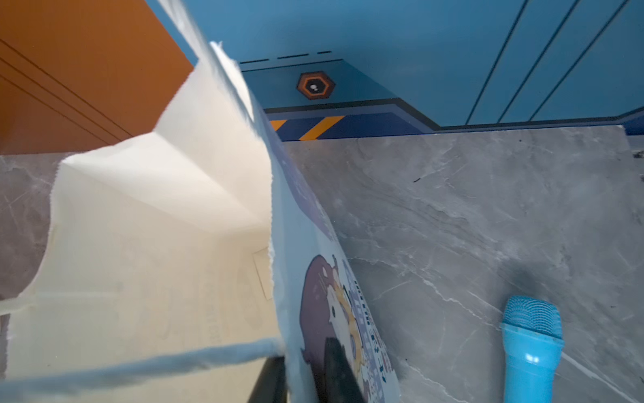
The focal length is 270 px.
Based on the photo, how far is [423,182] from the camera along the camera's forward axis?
1.231 ft

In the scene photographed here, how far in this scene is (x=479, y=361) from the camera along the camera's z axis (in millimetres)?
305

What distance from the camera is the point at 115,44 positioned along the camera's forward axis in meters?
0.277

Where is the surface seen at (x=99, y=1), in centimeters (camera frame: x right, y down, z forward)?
(-20.4, -17.2, 23.4)

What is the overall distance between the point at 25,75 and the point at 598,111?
714 mm

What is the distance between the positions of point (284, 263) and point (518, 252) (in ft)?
1.123

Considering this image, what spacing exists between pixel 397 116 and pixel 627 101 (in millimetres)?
245

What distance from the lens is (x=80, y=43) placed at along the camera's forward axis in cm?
27.7

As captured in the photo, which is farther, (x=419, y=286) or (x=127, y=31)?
(x=419, y=286)

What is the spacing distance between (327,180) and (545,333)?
27.8 cm

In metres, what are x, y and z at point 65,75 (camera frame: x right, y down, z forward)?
(-0.327, -0.150, 0.323)

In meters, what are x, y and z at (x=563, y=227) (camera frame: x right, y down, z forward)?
(0.276, 0.027, 0.332)

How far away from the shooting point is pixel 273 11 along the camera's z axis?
24.0 centimetres

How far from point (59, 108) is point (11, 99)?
0.211 ft

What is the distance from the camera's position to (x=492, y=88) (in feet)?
1.033

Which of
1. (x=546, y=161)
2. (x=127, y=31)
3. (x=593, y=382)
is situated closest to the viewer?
(x=127, y=31)

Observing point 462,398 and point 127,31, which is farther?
point 462,398

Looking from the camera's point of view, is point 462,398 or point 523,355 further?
point 462,398

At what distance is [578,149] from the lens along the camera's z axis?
35.6 cm

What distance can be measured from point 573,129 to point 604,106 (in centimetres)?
3.6

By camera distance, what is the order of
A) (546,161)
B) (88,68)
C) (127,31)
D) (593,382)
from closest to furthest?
1. (127,31)
2. (593,382)
3. (88,68)
4. (546,161)

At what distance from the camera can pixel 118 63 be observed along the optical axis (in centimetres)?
30.1

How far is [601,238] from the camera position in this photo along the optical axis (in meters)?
0.323
